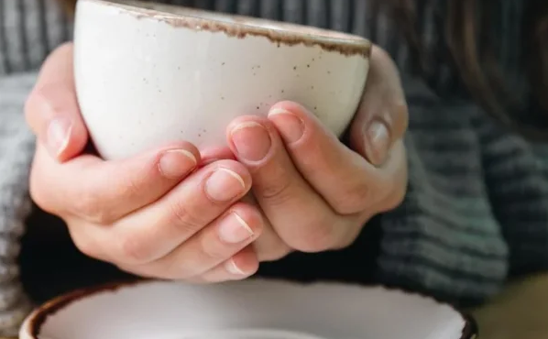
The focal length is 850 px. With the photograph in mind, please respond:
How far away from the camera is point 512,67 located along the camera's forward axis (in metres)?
0.70

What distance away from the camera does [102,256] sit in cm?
43

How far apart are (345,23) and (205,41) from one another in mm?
324

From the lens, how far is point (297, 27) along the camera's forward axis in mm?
469

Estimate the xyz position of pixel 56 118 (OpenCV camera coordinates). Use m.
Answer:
(-0.11, -0.02, 0.41)

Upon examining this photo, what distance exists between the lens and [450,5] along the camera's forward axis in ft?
2.06

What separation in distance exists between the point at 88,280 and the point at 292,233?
22 cm

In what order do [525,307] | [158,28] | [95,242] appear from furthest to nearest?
[525,307] → [95,242] → [158,28]

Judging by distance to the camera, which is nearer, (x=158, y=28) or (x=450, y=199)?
(x=158, y=28)

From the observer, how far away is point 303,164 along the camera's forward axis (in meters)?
0.38

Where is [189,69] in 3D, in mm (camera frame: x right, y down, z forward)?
(-35, -41, 345)

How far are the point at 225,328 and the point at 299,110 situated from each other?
0.15 metres

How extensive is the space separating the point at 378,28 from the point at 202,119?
12.6 inches

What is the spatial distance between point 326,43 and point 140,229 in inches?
4.7

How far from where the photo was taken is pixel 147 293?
18.5 inches

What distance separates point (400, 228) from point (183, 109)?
219 mm

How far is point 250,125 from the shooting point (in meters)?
0.35

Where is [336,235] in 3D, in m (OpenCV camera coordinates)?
(0.03, 0.03, 0.43)

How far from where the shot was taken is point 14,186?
0.48 metres

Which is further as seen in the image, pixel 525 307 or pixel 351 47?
pixel 525 307

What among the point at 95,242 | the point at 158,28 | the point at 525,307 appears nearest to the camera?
the point at 158,28

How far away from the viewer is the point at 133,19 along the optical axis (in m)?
0.35
